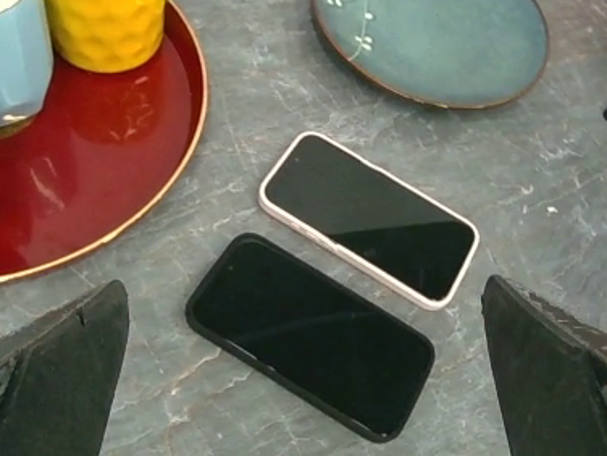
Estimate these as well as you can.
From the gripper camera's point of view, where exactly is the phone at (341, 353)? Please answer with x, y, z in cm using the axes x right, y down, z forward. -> [1.8, 8.5, 39.1]
